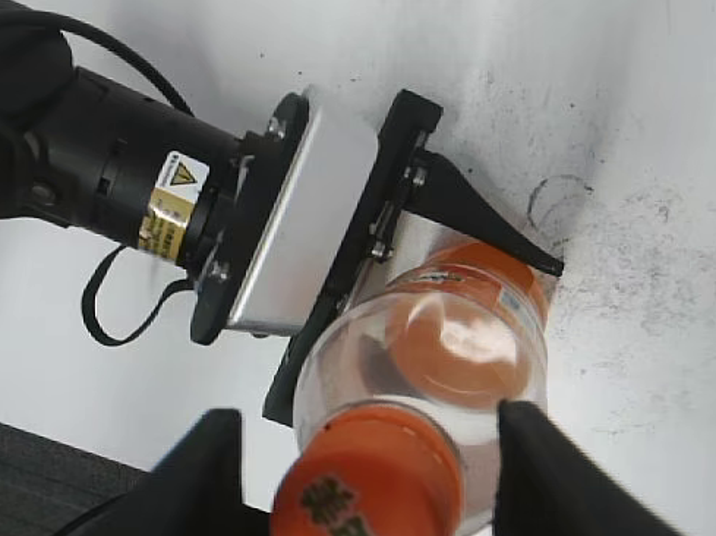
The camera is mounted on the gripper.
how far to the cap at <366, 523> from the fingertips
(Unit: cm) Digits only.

1.7

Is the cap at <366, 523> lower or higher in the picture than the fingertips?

lower

